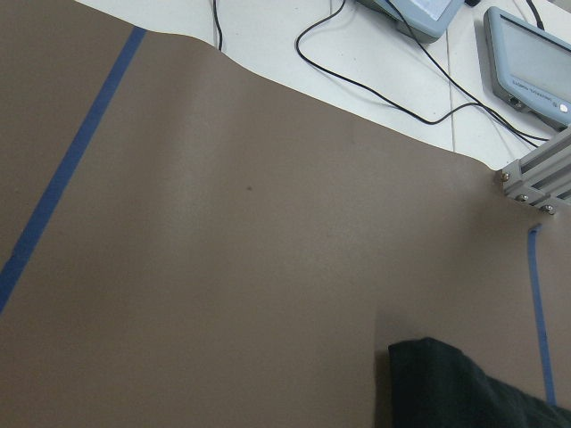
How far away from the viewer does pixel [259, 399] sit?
10.0 inches.

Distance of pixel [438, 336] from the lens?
12.5 inches.

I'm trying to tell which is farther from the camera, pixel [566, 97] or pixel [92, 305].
Pixel [566, 97].

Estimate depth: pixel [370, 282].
12.5 inches.

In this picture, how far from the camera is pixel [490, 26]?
29.1 inches.

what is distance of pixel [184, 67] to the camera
13.5 inches.

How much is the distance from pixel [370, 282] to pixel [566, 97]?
24.9 inches.

